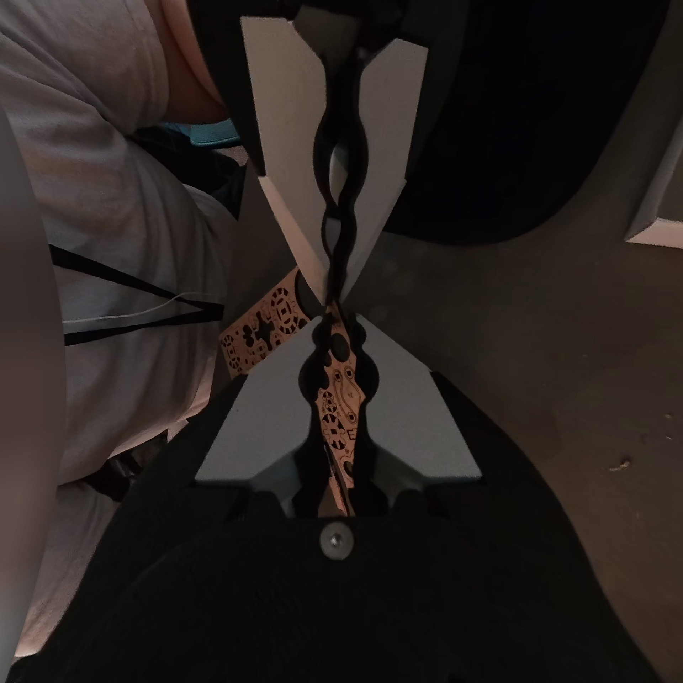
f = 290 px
| camera-nearest of the spot at column 89, row 386 and the spot at column 666, row 591 | the spot at column 666, row 591 |
| camera-nearest of the spot at column 592, row 295 and the spot at column 531, row 472 | the spot at column 531, row 472 |
| camera-nearest of the spot at column 534, row 207 and the spot at column 178, row 4 | the spot at column 534, row 207 |
| the spot at column 89, row 386 / the spot at column 178, row 4 distance | 31.6 cm |
| the spot at column 105, row 418 distance from lens | 25.7 cm |
| the spot at column 531, row 472 distance from the spot at column 592, row 295 | 10.4 cm |
